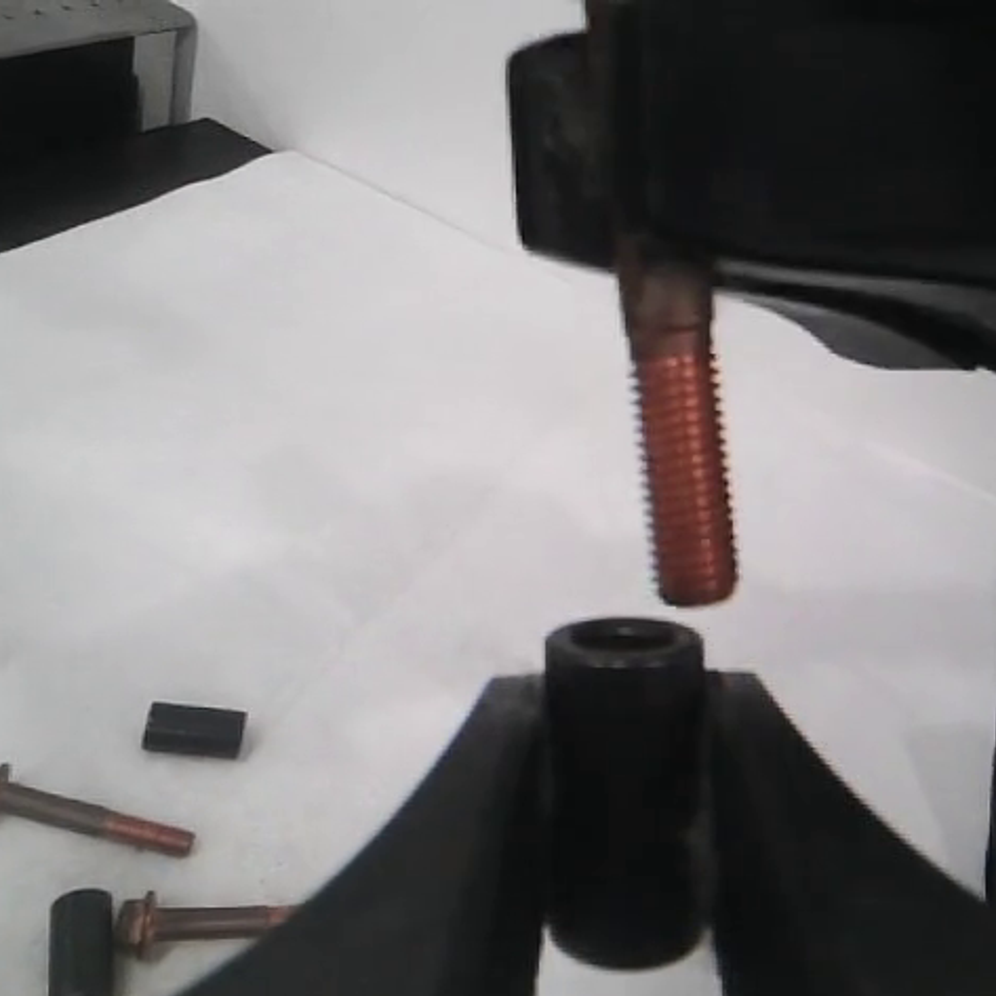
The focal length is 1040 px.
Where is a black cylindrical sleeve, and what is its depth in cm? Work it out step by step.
Position in the image: (624, 809)
Edge pixels: (626, 618), (626, 969)
Size in pixels = 969 − 618 = 351 px
True size ≈ 3.6 cm
Distance = focal length × true size / size in pixels = 1040 × 3.6 / 351 = 10.7 cm
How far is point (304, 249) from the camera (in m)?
0.670
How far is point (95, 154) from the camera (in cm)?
68.0
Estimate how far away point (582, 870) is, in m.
0.106
